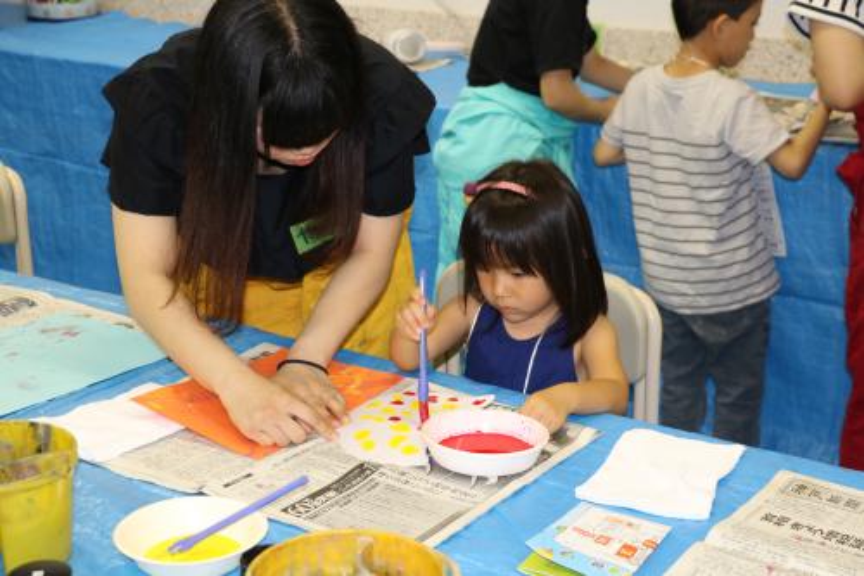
Question: Determine whether the newspaper on table at column 341, row 483 is positioned farther from the camera than the black short-sleeve shirt at column 279, row 196. Return JSON.
Answer: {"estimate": false}

Question: Judging from the image, how far is the white ceramic bowl at column 486, row 426 from the paper with stickers at column 400, row 424 in m? Return JSON.
Answer: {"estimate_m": 0.11}

Question: Please tell me the depth of the paper with stickers at column 400, row 424 as seen from the camera. Use m. Return JSON.
Answer: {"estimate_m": 2.17}

